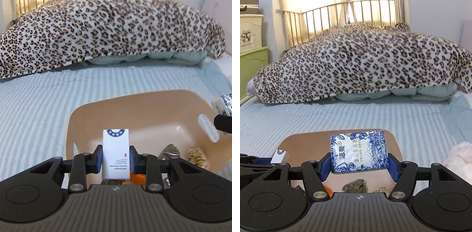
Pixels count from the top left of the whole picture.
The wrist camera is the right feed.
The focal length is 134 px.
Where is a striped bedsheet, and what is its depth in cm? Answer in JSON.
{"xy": [378, 116], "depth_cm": 57.2}
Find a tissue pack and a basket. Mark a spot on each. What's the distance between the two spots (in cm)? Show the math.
Tissue pack: at (359, 151), depth ≈ 12.8 cm
Basket: at (304, 143), depth ≈ 35.0 cm
Difference in the image plane ≈ 16.0 cm
Depth difference = 35.0 - 12.8 = 22.2 cm
Straight-line distance = sqrt(difference in the image plane^2 + depth difference^2) = sqrt(16.0^2 + 22.2^2) = 27.4 cm
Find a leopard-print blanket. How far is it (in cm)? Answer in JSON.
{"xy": [369, 66], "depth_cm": 56.1}
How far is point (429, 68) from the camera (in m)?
0.512
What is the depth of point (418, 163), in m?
0.348
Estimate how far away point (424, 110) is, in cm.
56.5
